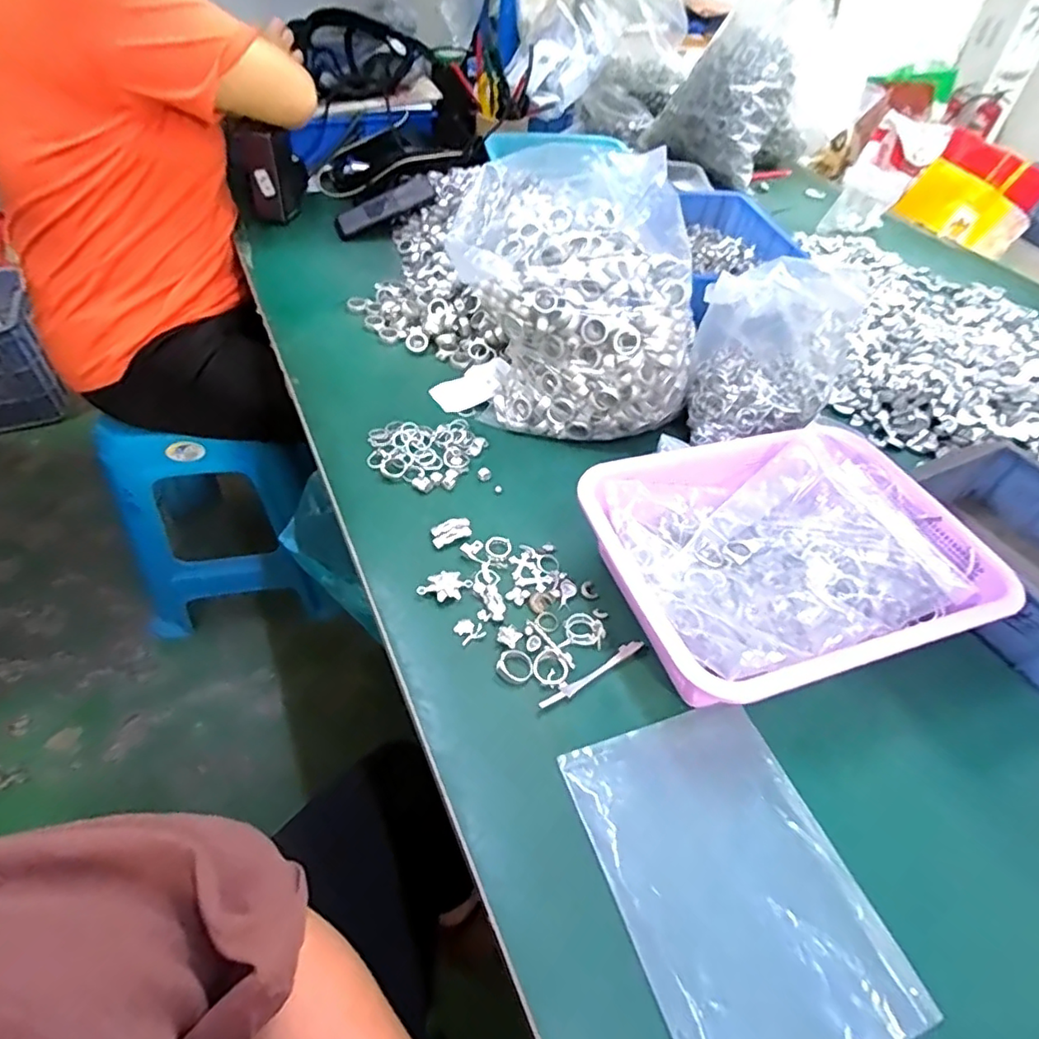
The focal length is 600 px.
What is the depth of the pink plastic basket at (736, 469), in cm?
50.2
